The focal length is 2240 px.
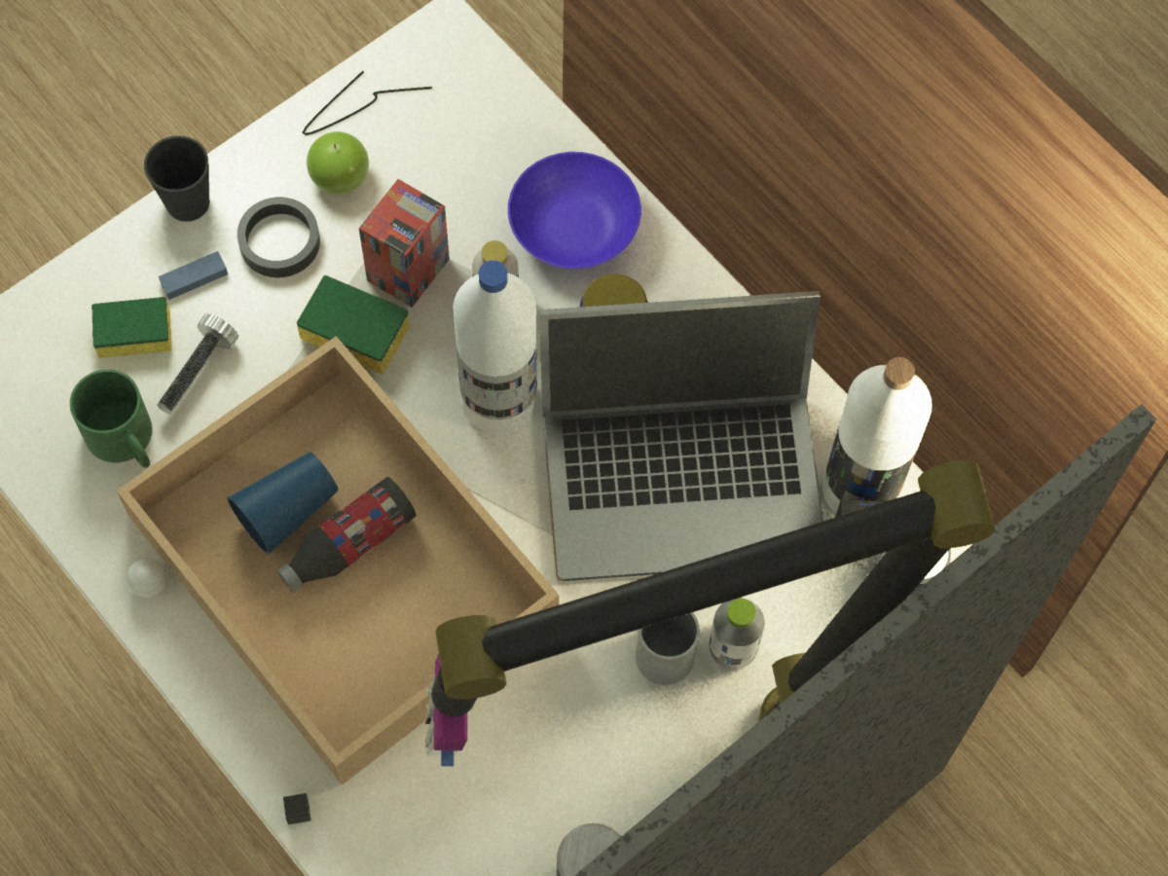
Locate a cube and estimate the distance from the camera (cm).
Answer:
(297, 809), 236.4 cm

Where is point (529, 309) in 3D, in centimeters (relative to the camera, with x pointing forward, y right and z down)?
(235.9, -5.7, -13.6)

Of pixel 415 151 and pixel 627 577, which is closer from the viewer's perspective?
pixel 627 577

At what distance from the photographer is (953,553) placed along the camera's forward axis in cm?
251.8

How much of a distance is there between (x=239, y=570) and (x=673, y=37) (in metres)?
0.903

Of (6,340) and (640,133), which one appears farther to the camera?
(640,133)

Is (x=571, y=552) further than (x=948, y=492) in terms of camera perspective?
Yes

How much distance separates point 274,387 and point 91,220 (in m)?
1.144

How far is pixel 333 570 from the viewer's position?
8.056 ft

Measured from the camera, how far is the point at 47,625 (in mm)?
3254

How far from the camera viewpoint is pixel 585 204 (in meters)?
2.686

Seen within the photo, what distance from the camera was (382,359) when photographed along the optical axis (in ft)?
8.405

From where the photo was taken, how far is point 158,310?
8.493ft

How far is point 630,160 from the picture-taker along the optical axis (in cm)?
323.1

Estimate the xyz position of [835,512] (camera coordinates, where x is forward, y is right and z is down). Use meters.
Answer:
(2.533, 0.285, 0.084)

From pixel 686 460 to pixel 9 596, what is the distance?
48.06 inches

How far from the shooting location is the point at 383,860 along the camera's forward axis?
7.770 ft

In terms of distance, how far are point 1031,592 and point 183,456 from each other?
0.936 metres
